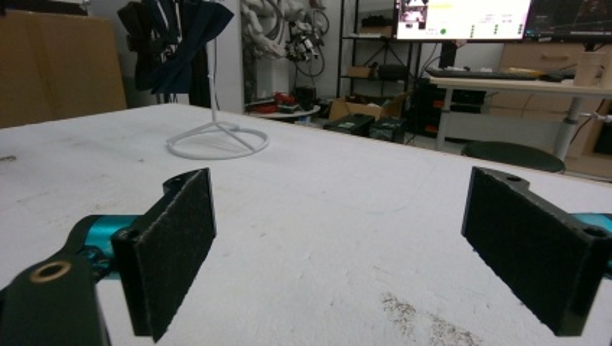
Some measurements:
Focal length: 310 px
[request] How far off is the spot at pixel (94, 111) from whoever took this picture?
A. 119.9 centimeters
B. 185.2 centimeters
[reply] B
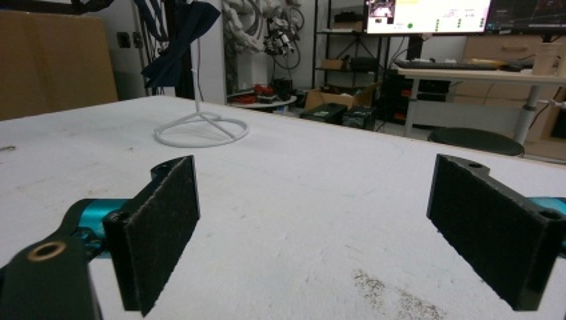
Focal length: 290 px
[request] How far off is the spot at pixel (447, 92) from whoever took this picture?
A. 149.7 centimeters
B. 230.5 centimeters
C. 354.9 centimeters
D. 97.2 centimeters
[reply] B
